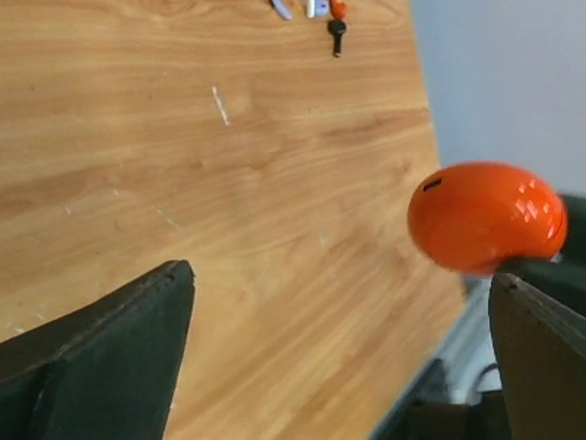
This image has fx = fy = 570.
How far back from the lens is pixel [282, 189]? about 43 centimeters
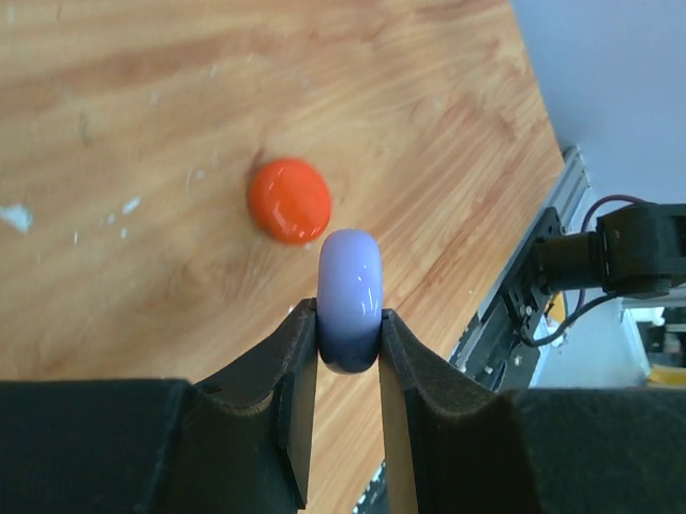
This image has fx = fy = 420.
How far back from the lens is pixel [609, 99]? about 63 centimeters
